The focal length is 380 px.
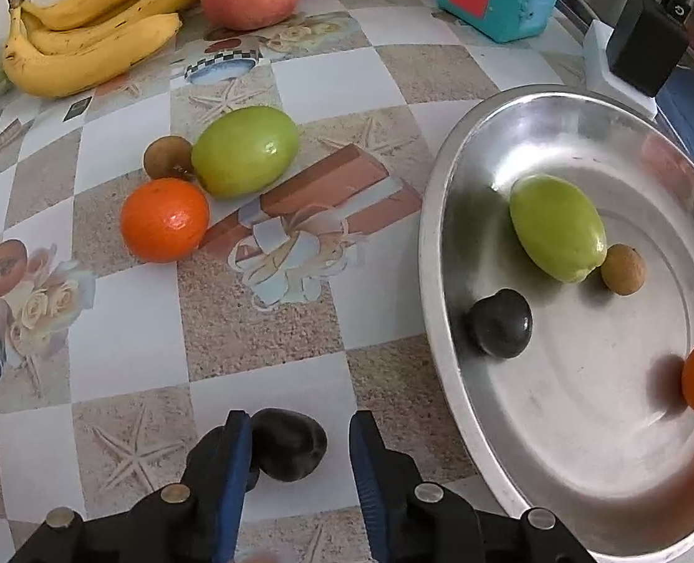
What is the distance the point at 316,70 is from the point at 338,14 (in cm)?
8.0

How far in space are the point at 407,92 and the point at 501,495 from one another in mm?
201

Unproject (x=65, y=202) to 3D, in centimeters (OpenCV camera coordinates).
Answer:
(-16.4, -5.3, 17.9)

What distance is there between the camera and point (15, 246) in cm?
17.1

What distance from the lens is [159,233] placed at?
0.140m

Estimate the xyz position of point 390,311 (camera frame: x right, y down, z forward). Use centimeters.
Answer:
(1.8, 1.2, 15.5)

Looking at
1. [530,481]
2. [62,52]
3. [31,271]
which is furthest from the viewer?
[62,52]

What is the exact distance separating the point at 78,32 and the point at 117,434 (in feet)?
1.037

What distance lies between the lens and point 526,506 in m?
0.098

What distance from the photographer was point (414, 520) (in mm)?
69

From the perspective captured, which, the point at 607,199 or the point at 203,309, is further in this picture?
the point at 607,199

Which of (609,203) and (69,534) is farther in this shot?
(609,203)

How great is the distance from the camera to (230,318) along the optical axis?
0.506ft

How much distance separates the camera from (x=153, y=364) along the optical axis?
147 millimetres

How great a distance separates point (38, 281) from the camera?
0.534 ft

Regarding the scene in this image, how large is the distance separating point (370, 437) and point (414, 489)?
2.5cm

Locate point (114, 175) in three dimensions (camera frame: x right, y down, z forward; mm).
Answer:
(-129, -65, 183)

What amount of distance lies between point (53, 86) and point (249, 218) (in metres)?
0.216

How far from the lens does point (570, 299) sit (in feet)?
0.515

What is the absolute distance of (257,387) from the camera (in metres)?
0.144

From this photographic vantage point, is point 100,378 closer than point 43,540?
No

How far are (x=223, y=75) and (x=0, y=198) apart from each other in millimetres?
181

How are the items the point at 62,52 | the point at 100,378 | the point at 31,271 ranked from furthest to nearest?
1. the point at 62,52
2. the point at 31,271
3. the point at 100,378
